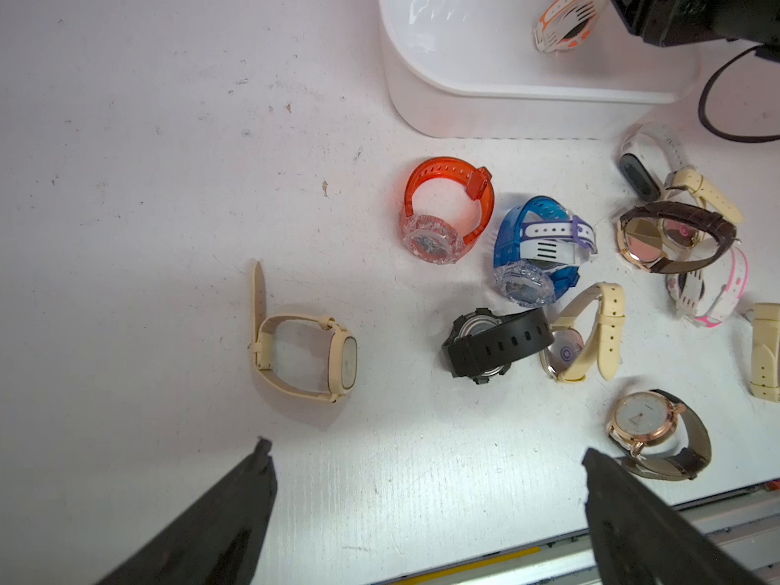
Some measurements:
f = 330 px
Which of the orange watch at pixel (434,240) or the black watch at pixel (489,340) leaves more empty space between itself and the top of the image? the black watch
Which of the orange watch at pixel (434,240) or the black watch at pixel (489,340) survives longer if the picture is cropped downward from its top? the black watch
